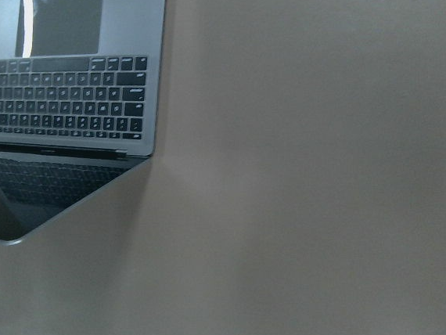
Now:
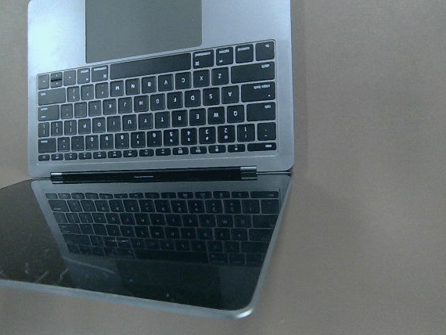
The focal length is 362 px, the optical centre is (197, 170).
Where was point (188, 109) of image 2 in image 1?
[84, 102]
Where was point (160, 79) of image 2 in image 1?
[66, 76]
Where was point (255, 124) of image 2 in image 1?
[129, 118]
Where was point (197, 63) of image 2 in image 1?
[93, 67]
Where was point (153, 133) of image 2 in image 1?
[58, 117]
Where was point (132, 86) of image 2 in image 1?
[46, 79]
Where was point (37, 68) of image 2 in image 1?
out of view
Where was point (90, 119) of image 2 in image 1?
[14, 101]
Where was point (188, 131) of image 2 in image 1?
[83, 118]
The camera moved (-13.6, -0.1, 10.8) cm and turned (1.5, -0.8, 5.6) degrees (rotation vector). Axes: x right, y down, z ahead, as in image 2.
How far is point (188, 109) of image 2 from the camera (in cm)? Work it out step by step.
Same point in image 1: (84, 102)
Lens distortion: small
Without the rotation = (84, 102) rotated by (-1.5, 0.8, -5.6) degrees = (84, 123)
Parallax in x = 84 − 188 = -104 px
Pixels from centre = 84 − 197 = -113 px
Depth = (focal length × move right − pixels from centre × move ahead) ÷ parallax = (362 × (-13.6) − (-113) × 10.8) ÷ (-104) = (-4923.2 − (-1220.4)) ÷ (-104) = -3702.8 ÷ (-104) = 35.6 cm
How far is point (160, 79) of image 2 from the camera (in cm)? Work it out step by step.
Same point in image 1: (66, 76)
Lens distortion: small
Without the rotation = (66, 76) rotated by (-1.5, 0.8, -5.6) degrees = (64, 99)
Parallax in x = 64 − 160 = -96 px
Pixels from centre = 64 − 197 = -133 px
Depth = (focal length × move right − pixels from centre × move ahead) ÷ parallax = (362 × (-13.6) − (-133) × 10.8) ÷ (-96) = (-4923.2 − (-1436.4)) ÷ (-96) = -3486.8 ÷ (-96) = 36.3 cm
